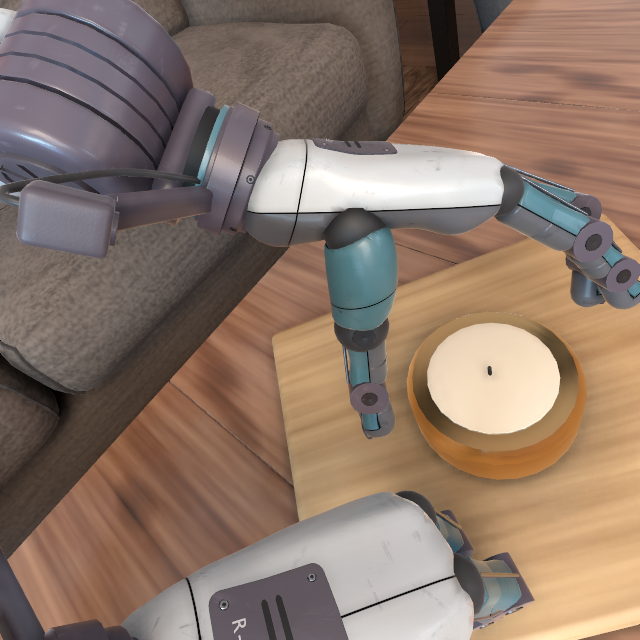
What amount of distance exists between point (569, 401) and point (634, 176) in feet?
0.925

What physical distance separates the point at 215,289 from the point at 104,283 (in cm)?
24.1

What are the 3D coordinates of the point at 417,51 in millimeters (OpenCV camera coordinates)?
(330, -909, 1532)

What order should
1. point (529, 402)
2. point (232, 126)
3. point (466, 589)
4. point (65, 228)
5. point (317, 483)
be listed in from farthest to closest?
1. point (317, 483)
2. point (529, 402)
3. point (232, 126)
4. point (466, 589)
5. point (65, 228)

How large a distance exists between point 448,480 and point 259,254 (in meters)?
0.678

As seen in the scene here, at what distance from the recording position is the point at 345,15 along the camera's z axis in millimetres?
859

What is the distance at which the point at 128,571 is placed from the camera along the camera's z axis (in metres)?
0.367

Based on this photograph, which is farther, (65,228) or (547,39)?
(547,39)

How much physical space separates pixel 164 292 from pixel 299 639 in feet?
2.064

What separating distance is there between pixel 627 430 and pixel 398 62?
2.987 ft

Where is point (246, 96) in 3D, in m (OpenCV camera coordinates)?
(-0.122, -0.370, 0.749)

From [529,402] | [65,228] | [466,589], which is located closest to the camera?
[65,228]

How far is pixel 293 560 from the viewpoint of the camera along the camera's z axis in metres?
0.162

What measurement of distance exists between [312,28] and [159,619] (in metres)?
0.926

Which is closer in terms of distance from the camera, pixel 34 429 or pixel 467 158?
pixel 467 158

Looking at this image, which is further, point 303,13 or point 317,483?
point 303,13

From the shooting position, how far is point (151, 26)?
20.0 centimetres

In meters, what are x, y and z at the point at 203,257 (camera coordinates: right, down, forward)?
(-0.189, -0.101, 0.734)

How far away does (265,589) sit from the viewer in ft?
0.498

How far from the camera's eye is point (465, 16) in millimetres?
1559

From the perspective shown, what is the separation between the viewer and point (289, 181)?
0.208 m

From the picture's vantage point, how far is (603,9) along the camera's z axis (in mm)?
591

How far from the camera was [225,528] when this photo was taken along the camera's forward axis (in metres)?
0.360
